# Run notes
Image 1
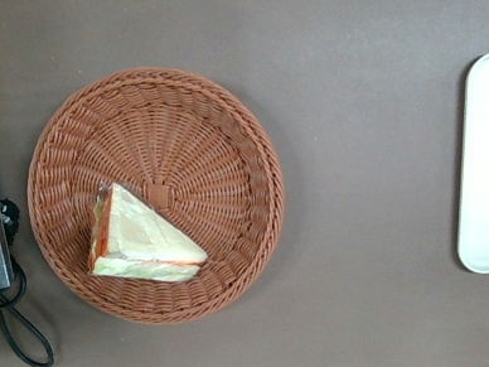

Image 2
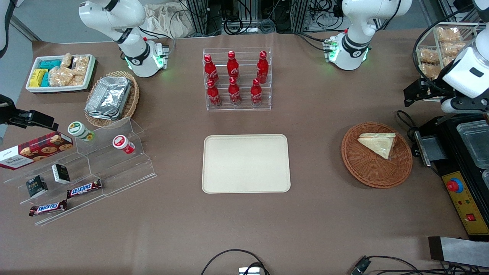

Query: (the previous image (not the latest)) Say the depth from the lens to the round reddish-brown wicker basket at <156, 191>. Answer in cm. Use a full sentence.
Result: The image puts the round reddish-brown wicker basket at <156, 191> at a depth of 58.5cm.
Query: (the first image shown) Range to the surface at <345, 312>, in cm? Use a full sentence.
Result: The distance from the camera to the surface at <345, 312> is 63.1cm.
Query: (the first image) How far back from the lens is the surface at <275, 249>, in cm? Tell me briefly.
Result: The surface at <275, 249> sits 61.7cm from the camera.
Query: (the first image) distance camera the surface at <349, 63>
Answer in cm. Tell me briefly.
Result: The surface at <349, 63> lies at roughly 59.4cm from the camera.
